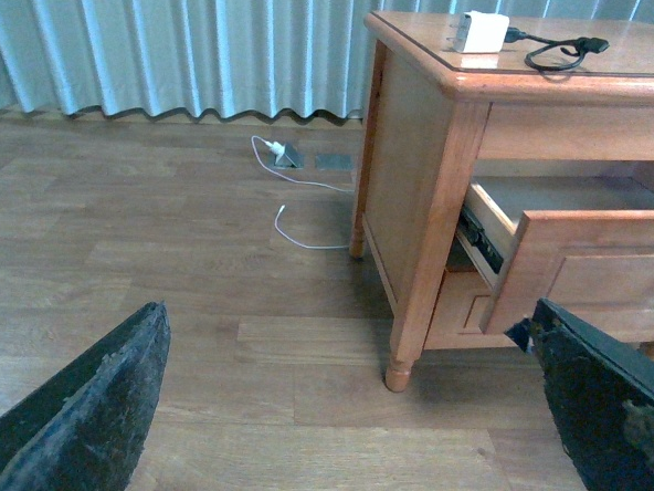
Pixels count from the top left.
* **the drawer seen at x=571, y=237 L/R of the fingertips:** Right.
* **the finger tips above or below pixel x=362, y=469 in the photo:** Above.
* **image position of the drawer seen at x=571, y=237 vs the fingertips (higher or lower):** Higher.
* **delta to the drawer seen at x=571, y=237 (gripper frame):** 23.1 cm right, 12.7 cm down, 25.4 cm forward.
